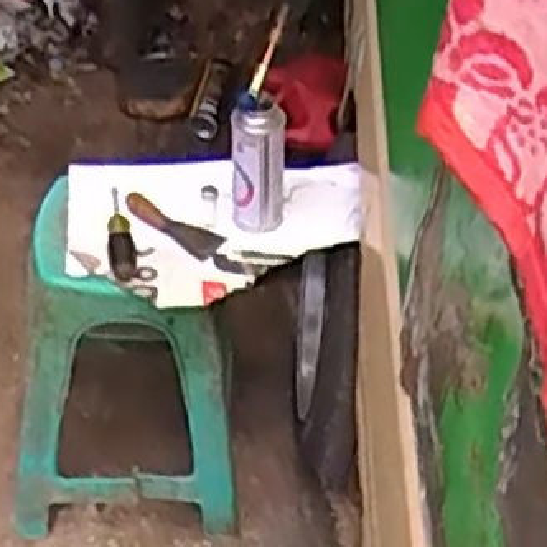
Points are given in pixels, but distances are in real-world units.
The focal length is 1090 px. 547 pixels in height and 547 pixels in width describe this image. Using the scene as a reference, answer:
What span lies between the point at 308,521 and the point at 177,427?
0.819 feet

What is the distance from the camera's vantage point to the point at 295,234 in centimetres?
139.2

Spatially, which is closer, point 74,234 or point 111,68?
point 74,234

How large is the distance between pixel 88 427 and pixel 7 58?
98.2 cm

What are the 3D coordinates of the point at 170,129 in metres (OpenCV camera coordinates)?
(-0.214, -0.299, 2.282)

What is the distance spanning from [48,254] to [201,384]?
0.26m

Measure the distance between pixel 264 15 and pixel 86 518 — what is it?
1.15 metres

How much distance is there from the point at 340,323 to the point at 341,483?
352mm

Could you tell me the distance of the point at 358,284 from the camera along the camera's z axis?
135.1 centimetres

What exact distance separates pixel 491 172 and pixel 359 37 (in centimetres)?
79.6

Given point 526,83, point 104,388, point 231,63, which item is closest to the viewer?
point 526,83

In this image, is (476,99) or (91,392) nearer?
(476,99)

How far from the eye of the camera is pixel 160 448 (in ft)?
5.51

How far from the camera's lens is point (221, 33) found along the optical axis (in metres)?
2.35

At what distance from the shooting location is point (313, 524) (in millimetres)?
1612

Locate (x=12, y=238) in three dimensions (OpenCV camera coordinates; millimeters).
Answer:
(-479, -65, 1995)

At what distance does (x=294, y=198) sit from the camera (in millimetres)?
1442

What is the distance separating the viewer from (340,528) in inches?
62.58

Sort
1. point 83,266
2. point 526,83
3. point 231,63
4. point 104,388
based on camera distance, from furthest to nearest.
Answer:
point 231,63, point 104,388, point 83,266, point 526,83

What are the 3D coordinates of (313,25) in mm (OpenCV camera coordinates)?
(81, -501, 2243)

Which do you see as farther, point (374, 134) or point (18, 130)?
point (18, 130)

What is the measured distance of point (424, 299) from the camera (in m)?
0.94

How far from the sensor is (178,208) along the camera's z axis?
1443 mm
